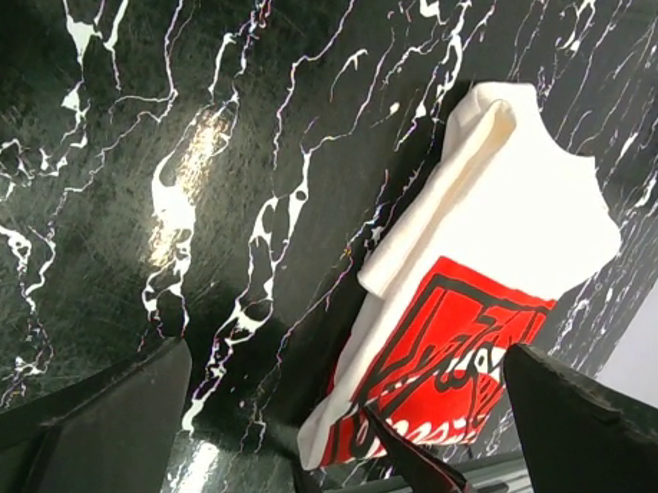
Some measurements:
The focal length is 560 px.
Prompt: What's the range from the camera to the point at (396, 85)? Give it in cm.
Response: Estimated at 27.5 cm.

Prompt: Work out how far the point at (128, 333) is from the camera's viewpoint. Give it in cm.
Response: It's roughly 23.6 cm from the lens.

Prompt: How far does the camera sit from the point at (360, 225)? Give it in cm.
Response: Roughly 30.3 cm from the viewpoint.

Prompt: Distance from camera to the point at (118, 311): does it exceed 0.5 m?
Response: No.

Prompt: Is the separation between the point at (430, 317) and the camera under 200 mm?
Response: No.

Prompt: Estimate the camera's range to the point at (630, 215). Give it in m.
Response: The depth is 0.589 m.

